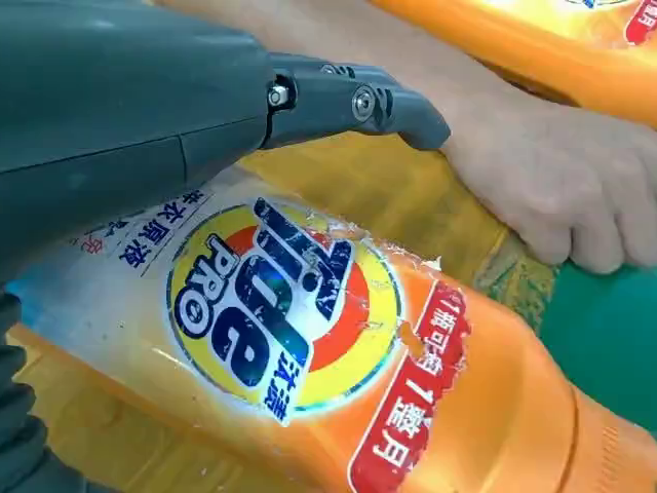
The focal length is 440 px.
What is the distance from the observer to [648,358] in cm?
14.7

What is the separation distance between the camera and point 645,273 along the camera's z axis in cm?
16.8

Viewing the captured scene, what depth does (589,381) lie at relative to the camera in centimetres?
14.1

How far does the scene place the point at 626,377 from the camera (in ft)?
0.468
